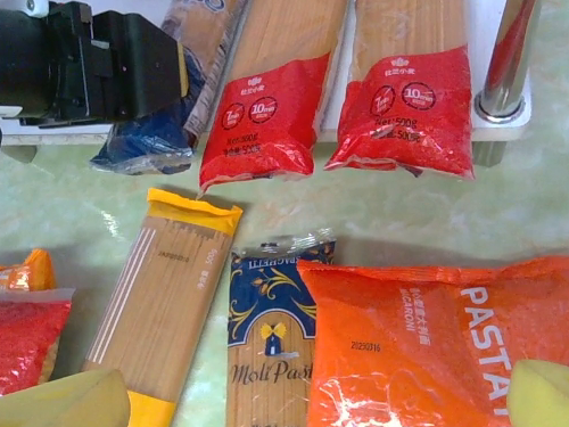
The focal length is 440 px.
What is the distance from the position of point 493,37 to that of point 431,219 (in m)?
0.138

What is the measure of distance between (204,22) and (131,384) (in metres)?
0.275

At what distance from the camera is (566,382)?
0.075m

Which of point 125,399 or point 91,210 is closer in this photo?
point 125,399

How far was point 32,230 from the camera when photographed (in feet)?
1.442

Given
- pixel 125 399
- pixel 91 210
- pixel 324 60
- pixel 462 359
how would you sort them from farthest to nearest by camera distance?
pixel 91 210, pixel 324 60, pixel 462 359, pixel 125 399

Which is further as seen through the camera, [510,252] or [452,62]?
[510,252]

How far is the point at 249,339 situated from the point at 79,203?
9.41 inches

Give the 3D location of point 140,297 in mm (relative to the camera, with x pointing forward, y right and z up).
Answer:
(343, -109, -64)

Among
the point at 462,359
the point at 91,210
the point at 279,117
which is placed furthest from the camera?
the point at 91,210

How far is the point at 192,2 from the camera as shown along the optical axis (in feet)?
1.184

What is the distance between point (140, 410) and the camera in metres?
0.312

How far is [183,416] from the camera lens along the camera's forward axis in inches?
12.77

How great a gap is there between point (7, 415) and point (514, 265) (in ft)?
0.947

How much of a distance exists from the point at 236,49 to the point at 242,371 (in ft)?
0.796

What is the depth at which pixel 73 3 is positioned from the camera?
23.4 cm

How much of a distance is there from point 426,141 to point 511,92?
64mm

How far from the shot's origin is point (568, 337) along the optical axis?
0.233 meters

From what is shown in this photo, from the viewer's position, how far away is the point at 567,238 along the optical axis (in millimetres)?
299

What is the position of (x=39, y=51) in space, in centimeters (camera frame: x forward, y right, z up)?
(23.5, -12.7, 8.4)

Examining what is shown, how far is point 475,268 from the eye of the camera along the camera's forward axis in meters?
0.290

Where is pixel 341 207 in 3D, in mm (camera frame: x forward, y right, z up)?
(358, 47, 5)
